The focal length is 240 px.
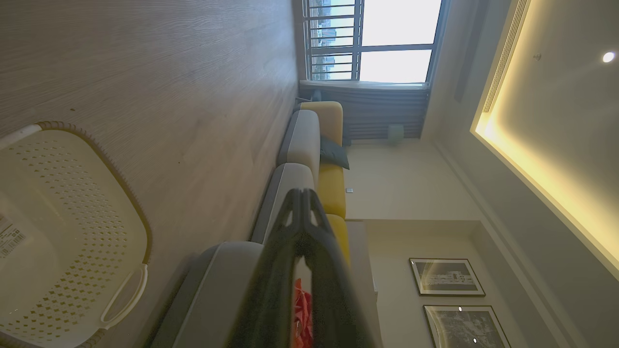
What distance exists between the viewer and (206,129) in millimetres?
948

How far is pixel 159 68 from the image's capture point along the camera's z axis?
68.8 cm

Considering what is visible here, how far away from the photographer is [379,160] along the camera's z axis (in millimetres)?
3759

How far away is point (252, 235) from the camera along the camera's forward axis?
1.402 metres

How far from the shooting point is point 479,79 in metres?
3.334

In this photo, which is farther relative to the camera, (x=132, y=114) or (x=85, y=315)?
(x=132, y=114)

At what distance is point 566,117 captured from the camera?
223.4 cm

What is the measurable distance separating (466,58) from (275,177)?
3.635 metres

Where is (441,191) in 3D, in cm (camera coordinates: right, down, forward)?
(185.3, 34.1, 322.9)

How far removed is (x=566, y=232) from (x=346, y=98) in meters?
3.046

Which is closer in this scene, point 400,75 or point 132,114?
point 132,114

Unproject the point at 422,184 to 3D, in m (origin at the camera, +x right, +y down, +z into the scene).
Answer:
(1.637, 0.260, 3.317)

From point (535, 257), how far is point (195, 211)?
325.4 centimetres

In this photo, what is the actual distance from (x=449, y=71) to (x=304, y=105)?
2488mm

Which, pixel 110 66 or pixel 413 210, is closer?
pixel 110 66

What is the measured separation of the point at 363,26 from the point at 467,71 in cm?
175.5

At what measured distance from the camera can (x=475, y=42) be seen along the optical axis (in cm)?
337.5

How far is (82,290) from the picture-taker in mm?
385

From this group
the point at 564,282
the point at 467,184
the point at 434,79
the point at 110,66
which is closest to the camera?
the point at 110,66

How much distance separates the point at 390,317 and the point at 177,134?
260.9 centimetres

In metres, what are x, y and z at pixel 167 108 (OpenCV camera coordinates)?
(-0.429, -0.178, 0.719)

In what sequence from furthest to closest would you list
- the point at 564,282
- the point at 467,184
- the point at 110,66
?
the point at 467,184 > the point at 564,282 > the point at 110,66

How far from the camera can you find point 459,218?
2.828m
